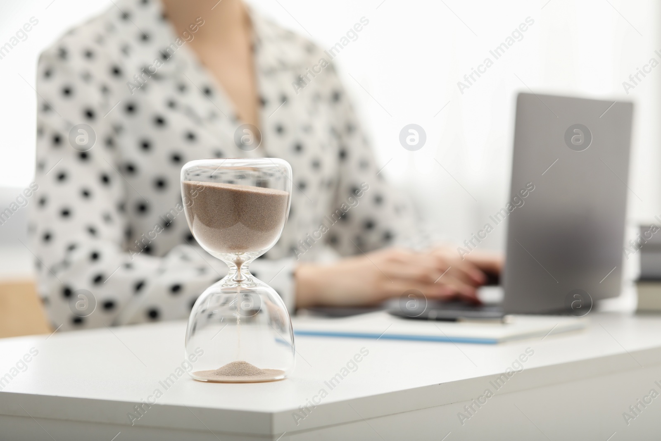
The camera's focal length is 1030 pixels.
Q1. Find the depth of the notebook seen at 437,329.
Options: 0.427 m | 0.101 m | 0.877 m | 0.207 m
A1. 0.877 m

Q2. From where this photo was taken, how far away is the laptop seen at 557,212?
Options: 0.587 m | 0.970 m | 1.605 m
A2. 0.970 m

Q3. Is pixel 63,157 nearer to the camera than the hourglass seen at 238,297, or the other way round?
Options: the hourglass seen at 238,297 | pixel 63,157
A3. the hourglass seen at 238,297

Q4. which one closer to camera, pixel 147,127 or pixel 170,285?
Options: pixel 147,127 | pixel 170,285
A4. pixel 170,285

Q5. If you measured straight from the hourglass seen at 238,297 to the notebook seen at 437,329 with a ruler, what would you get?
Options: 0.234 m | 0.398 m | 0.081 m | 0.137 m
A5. 0.234 m

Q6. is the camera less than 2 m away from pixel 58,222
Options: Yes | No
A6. Yes

